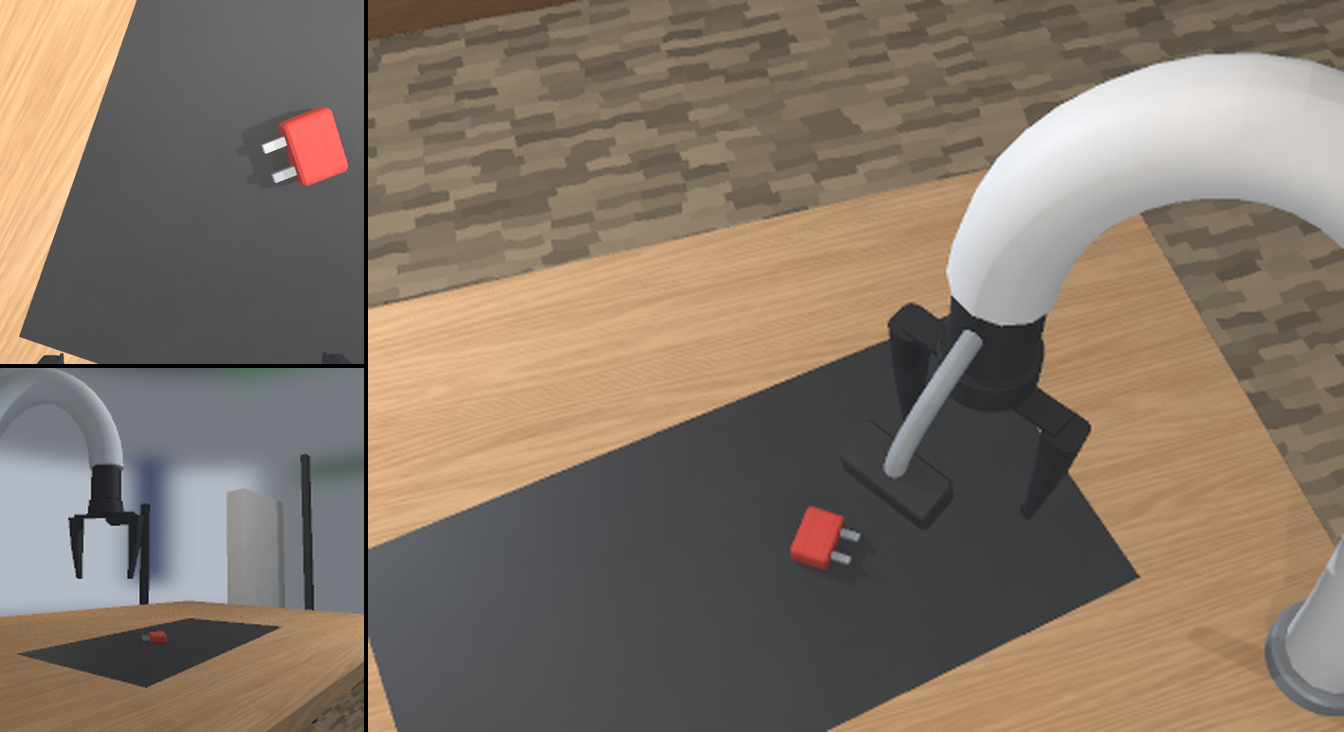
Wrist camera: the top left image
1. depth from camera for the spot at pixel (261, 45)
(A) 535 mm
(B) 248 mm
B
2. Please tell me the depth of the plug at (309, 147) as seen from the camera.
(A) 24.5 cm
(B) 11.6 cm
A
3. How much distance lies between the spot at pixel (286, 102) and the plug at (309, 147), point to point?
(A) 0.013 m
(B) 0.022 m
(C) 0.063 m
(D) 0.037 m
D
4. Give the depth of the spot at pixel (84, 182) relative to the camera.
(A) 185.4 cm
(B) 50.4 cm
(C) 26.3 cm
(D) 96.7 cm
C
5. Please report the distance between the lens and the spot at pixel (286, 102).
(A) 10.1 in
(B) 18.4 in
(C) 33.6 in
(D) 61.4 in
A
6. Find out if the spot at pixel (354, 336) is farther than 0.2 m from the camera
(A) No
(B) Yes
B
